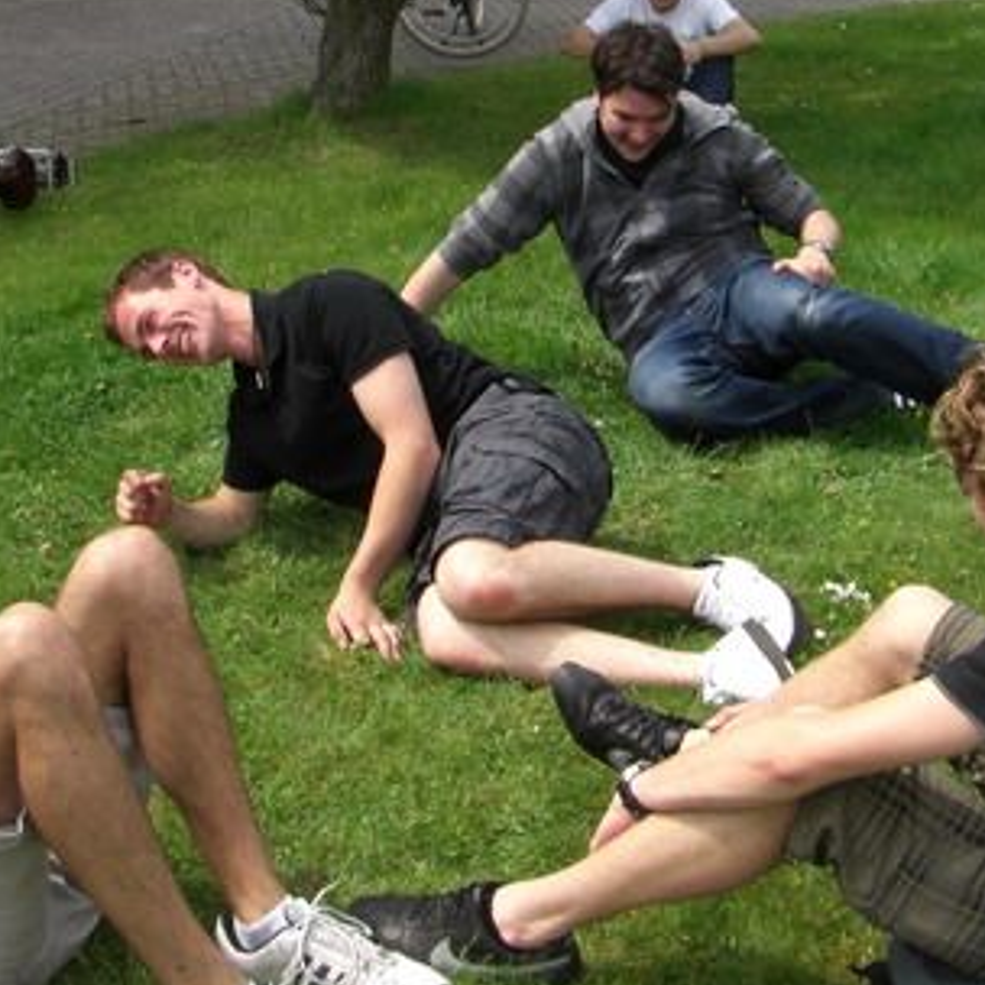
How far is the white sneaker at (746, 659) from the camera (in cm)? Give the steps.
Edges: (702, 668), (791, 668)
Actual size parallel to the image plane ~ 14.4 cm
Apparent size = 791 - 702 = 89 px
Focal length ~ 2280 px
Distance = focal length * actual size / apparent size = 2280 * 14.4 / 89 = 368.9 cm
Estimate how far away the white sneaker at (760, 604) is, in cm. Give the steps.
Edges: (699, 591), (809, 630)
Actual size parallel to the image plane ~ 19.8 cm
Apparent size = sqrt((809 - 699)**2 + (630 - 591)**2) = 117 px
Distance = focal length * actual size / apparent size = 2280 * 19.8 / 117 = 385.8 cm
